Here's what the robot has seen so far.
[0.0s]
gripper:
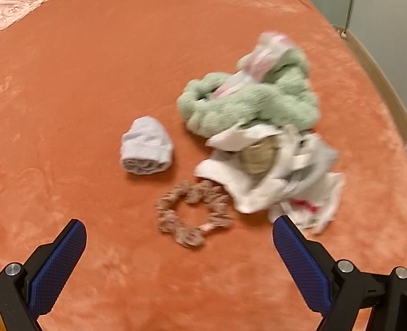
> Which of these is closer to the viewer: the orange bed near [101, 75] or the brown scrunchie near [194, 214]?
the brown scrunchie
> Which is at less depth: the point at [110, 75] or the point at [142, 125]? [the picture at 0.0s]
the point at [142, 125]
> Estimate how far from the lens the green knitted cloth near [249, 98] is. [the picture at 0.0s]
roughly 22.2 cm
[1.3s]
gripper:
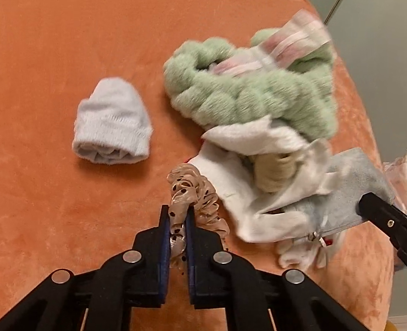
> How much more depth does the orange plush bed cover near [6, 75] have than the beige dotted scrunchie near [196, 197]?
roughly 4.6 cm
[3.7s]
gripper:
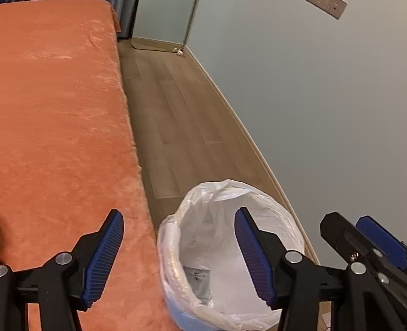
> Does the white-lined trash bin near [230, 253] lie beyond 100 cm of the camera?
no
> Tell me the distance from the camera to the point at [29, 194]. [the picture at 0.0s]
roughly 24.7 cm
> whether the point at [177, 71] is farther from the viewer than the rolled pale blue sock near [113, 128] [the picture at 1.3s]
yes
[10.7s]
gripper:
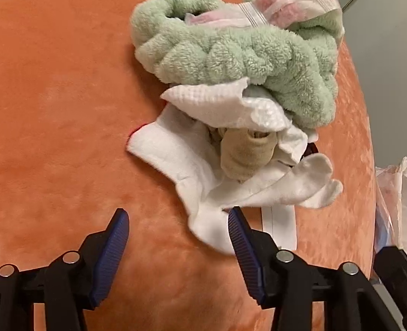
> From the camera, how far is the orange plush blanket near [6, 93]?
roughly 11.9 cm
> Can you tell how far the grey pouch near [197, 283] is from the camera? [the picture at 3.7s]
roughly 44.3 cm
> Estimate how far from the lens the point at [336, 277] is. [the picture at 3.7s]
roughly 7.4 cm
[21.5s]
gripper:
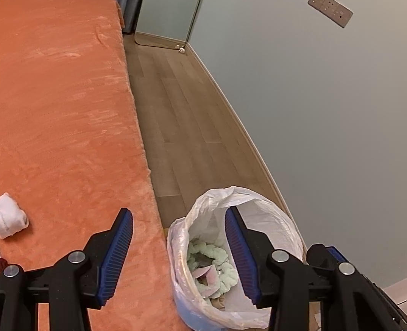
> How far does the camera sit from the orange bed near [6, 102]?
roughly 36.0 cm
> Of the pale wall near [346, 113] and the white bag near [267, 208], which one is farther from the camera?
the pale wall
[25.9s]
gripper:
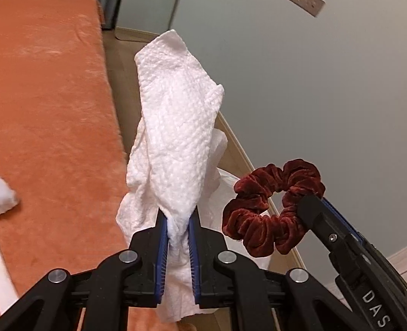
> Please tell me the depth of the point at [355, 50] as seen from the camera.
roughly 68.6 cm
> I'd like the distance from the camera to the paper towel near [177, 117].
roughly 11.7 cm
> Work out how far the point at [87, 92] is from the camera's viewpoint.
roughly 50.6 cm
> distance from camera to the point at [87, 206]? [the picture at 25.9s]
roughly 35.3 cm
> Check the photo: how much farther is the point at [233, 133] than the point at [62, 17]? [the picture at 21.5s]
roughly 74.2 cm
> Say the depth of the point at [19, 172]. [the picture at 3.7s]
roughly 30.0 cm
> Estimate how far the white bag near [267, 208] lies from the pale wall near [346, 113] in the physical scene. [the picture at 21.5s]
roughly 65.7 cm
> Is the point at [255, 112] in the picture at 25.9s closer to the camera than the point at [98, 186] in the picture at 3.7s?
no
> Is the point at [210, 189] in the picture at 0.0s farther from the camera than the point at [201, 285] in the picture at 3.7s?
no
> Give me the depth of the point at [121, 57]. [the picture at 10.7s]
roughly 16.7 cm
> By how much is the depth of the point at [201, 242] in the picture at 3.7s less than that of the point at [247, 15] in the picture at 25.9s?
61.4 cm
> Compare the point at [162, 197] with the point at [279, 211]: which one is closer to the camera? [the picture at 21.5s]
the point at [279, 211]
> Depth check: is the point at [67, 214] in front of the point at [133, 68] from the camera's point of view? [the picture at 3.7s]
yes
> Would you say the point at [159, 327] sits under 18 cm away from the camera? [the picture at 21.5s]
no
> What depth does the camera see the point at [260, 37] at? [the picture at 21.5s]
roughly 116.2 cm
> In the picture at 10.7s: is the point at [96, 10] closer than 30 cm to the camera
yes
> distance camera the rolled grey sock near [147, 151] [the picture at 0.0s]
roughly 24.8 cm
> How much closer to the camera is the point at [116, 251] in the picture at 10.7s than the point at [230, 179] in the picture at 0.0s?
15.3 cm
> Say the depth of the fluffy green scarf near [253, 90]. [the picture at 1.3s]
roughly 15.6 cm
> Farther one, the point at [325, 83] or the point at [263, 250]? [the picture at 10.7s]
the point at [325, 83]
